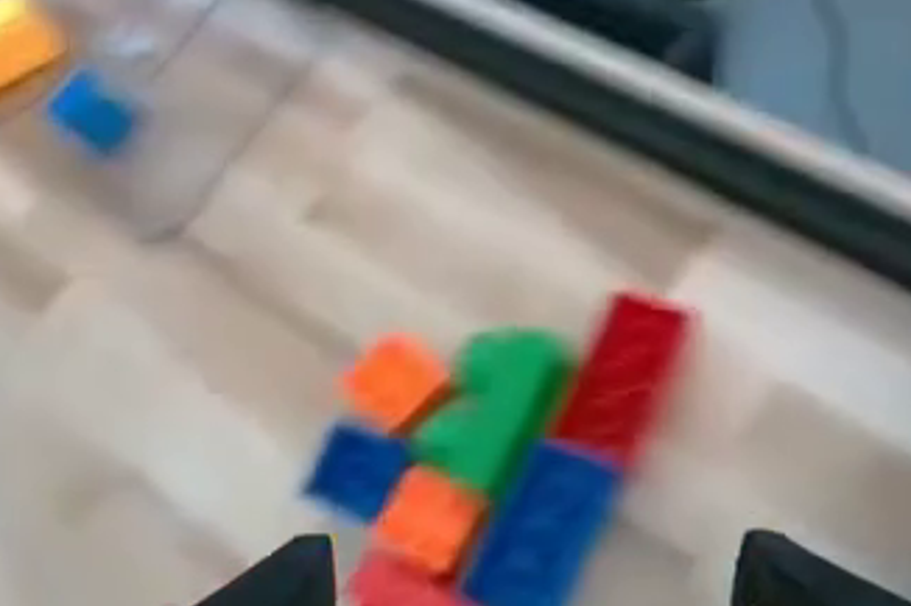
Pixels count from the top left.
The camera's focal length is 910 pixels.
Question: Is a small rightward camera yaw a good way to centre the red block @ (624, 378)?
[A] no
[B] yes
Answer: B

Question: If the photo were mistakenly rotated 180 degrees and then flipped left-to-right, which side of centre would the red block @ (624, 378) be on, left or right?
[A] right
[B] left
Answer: A

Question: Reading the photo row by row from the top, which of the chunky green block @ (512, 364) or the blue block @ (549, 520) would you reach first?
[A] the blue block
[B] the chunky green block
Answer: B

